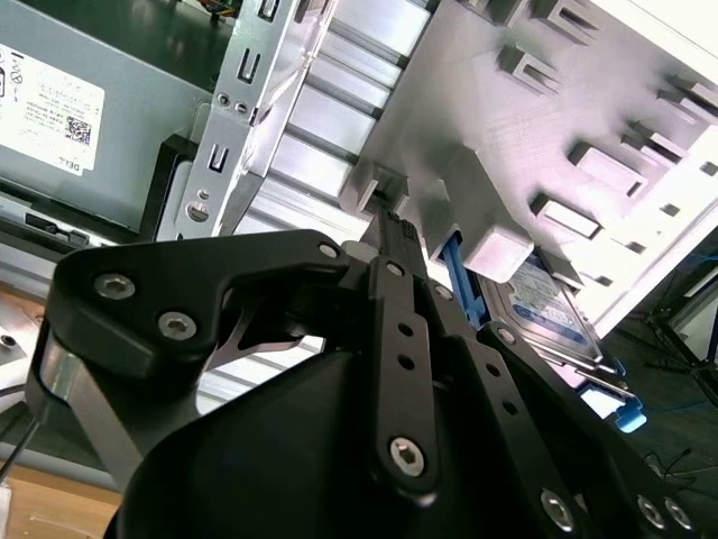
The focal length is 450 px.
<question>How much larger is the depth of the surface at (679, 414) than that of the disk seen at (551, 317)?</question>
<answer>53.1 inches</answer>
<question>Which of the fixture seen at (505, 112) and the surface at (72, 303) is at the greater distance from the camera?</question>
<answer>the fixture seen at (505, 112)</answer>
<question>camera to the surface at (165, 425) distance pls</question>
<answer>2.7 inches</answer>
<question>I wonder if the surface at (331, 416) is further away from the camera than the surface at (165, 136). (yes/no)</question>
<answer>no</answer>
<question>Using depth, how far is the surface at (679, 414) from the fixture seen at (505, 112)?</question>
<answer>72.3 inches</answer>
